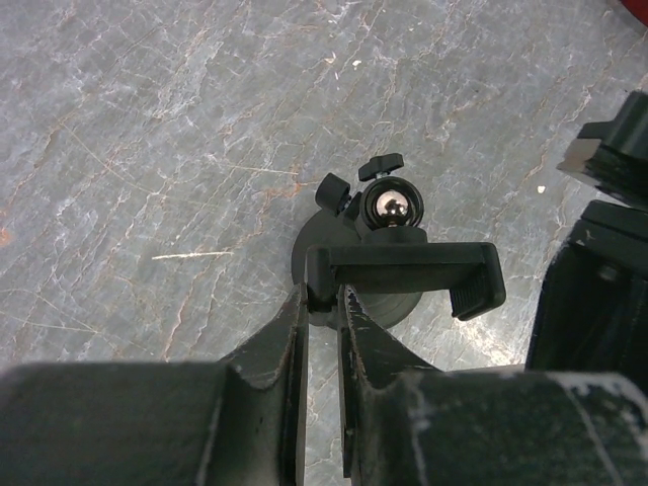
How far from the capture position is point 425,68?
37.1 cm

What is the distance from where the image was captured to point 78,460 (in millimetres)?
30

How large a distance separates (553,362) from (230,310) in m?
0.275

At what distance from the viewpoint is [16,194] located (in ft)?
1.145

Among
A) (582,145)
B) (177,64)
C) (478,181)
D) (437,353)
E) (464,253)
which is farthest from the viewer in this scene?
(177,64)

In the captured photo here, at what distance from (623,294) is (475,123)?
320 millimetres

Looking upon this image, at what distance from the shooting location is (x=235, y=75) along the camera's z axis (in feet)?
1.214

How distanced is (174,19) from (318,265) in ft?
1.189

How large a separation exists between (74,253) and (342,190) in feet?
0.911

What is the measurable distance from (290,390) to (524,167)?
34.6 centimetres

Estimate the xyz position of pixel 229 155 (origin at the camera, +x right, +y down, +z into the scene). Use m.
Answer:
(-0.090, -0.080, 0.355)

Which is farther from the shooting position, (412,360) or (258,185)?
(258,185)

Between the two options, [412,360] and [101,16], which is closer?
[412,360]

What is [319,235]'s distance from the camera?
1.084ft

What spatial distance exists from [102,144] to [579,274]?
0.389m

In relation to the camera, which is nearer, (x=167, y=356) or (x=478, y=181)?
(x=167, y=356)

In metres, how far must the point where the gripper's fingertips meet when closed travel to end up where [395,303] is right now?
0.187

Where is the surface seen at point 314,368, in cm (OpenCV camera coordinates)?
(-1.3, 10.0, 32.1)

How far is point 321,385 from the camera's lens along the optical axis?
0.319m

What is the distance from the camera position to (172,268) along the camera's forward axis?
0.337m

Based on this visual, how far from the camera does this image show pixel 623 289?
74 millimetres

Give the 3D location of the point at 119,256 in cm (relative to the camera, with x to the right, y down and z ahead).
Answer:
(-18.0, 1.1, 33.9)

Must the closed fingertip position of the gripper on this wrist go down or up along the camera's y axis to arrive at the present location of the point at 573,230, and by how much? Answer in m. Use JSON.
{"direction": "up", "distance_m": 0.022}

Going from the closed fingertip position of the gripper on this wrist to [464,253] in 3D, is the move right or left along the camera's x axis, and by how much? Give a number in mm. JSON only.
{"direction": "right", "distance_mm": 53}

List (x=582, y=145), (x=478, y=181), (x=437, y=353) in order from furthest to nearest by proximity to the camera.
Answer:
(x=478, y=181) → (x=437, y=353) → (x=582, y=145)

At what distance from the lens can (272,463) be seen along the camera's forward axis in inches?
2.55

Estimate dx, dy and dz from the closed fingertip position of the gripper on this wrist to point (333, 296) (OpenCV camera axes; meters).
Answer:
(0.003, -0.001, -0.012)
